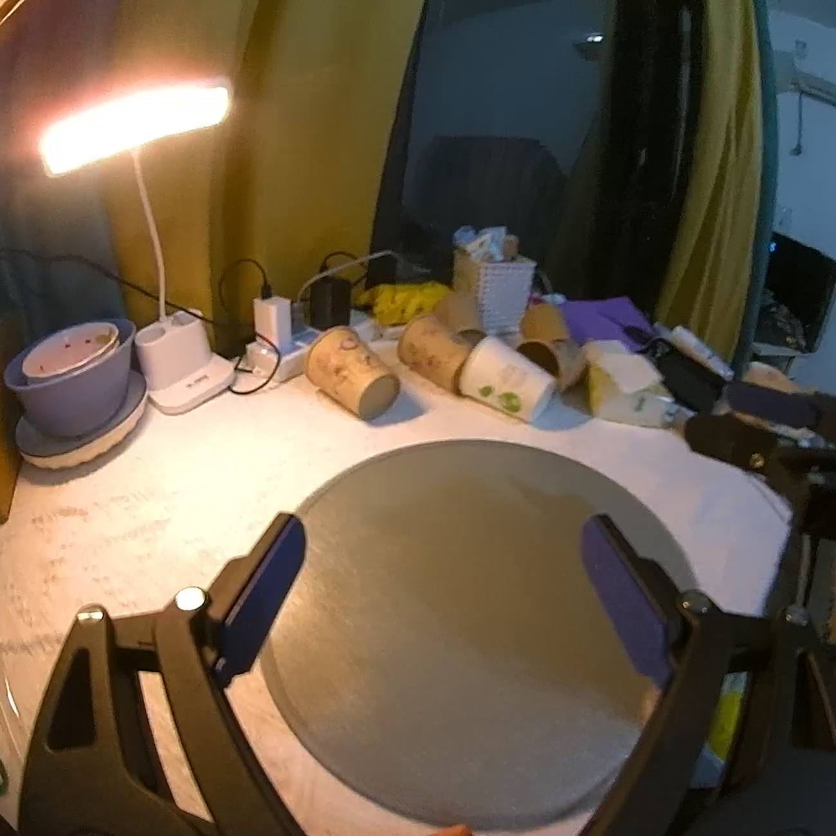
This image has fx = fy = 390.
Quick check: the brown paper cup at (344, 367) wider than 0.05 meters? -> Yes.
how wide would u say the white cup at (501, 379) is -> 0.061 meters wide.
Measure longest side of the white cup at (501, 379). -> It measures roughly 0.093 meters.
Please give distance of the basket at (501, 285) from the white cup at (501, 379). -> About 0.231 meters.
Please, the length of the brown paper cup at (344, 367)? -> About 0.102 meters, I think.
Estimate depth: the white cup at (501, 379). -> 0.390 meters or so.
